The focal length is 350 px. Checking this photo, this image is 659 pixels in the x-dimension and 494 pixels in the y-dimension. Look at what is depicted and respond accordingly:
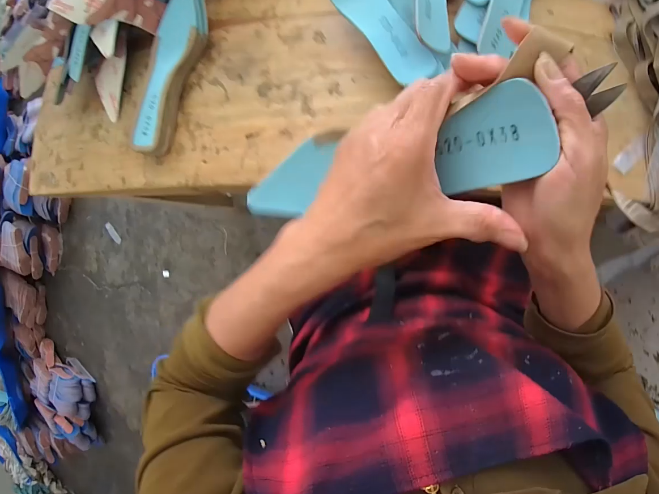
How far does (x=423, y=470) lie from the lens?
0.153 meters

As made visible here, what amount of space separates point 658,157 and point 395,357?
43.5 cm

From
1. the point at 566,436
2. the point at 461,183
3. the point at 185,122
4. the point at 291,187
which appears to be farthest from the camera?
the point at 185,122

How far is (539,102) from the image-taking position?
0.465 feet

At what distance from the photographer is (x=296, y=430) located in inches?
7.91

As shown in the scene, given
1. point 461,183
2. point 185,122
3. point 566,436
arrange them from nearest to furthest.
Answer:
point 566,436
point 461,183
point 185,122

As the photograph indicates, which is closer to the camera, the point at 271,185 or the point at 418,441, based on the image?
the point at 418,441

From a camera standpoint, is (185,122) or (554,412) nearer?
(554,412)

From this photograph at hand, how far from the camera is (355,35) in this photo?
15.18 inches

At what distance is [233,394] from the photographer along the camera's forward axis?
25.8 centimetres

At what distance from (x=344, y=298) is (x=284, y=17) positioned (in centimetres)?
38.5

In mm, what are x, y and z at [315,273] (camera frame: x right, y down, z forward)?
(-8, 15, 199)

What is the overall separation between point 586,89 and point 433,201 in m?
0.112

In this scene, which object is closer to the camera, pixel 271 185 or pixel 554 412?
pixel 554 412

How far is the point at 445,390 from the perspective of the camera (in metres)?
0.187

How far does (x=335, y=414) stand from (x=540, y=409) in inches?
4.75

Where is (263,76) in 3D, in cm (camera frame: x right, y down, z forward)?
(-9.2, -21.7, 40.6)

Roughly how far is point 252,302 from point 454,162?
0.154 meters

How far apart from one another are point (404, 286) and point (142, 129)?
16.19 inches

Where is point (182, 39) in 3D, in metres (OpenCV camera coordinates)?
(-0.210, -0.273, 0.379)

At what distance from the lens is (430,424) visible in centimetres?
17.2

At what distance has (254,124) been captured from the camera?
0.412 metres

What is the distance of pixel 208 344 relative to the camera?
0.804 ft
